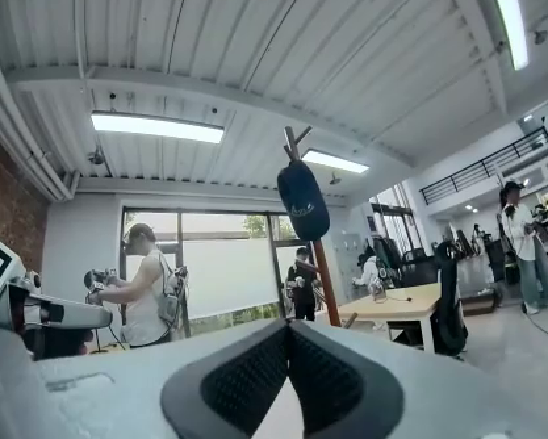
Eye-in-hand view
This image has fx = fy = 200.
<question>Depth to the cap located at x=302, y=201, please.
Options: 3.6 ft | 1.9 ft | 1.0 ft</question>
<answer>1.9 ft</answer>
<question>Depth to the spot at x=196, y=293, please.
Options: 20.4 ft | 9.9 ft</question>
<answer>9.9 ft</answer>
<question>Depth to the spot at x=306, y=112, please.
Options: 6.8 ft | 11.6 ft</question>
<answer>6.8 ft</answer>
